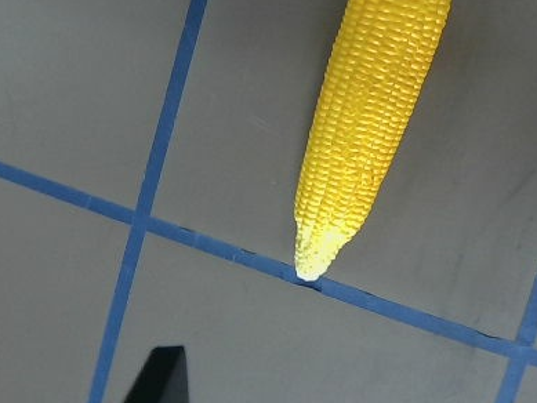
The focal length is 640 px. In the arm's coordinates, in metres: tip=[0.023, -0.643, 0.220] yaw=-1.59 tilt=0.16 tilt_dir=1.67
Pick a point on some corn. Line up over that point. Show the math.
Corn: pixel (398, 3)
Spot straight below the gripper: (407, 184)
Offset right in the picture ≈ -0.004 m
Offset up in the picture ≈ 0.099 m
Picture right, in the arm's axes = (cos(yaw), sin(yaw)) = (cos(-1.59), sin(-1.59)) = (-0.019, -1.000)
Picture up, in the arm's axes = (-sin(yaw), cos(yaw)) = (1.000, -0.019)
Move = offset right * picture right + offset up * picture up = -0.004 * (-0.019, -1.000) + 0.099 * (1.000, -0.019) = (0.099, 0.002) m
Goal = tip + move = (0.023, -0.643) + (0.099, 0.002) = (0.122, -0.641) m
Distance to move = sqrt(0.099^2 + 0.002^2) = 0.099 m
Lined up to begin with (within 0.02 m)? 0.099 >= 0.02, so no
